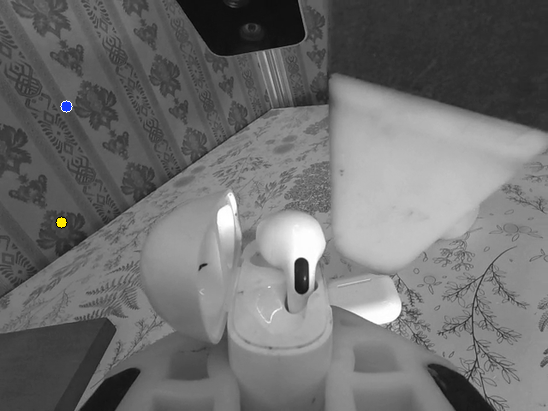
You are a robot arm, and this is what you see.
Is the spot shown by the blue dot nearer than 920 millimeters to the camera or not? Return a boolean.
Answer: true
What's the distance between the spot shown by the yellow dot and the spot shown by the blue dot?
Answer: roughly 166 millimeters
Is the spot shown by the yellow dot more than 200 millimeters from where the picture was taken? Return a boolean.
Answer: true
